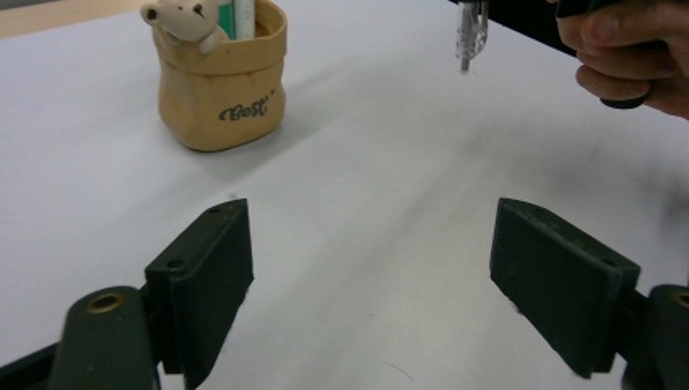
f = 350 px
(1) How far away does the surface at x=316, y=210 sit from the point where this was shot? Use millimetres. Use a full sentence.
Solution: Relative to the camera, the surface at x=316, y=210 sits at a depth of 224 millimetres.
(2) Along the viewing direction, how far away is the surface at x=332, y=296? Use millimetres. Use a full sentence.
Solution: The surface at x=332, y=296 lies at roughly 189 millimetres from the camera.
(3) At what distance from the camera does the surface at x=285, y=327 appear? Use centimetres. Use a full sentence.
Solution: The surface at x=285, y=327 sits 17.4 centimetres from the camera.
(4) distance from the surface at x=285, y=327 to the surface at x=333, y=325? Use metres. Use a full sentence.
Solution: Between the surface at x=285, y=327 and the surface at x=333, y=325, the distance is 0.024 metres.
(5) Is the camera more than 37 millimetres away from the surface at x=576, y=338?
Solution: yes
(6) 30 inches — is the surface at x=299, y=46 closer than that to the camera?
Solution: yes
